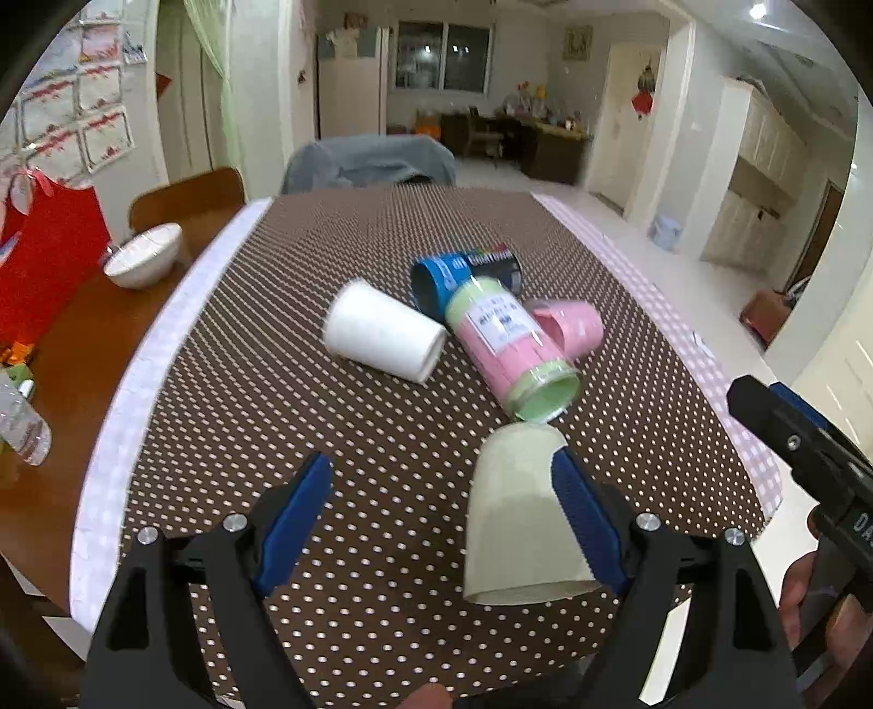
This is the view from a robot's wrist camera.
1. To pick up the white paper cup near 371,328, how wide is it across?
59 millimetres
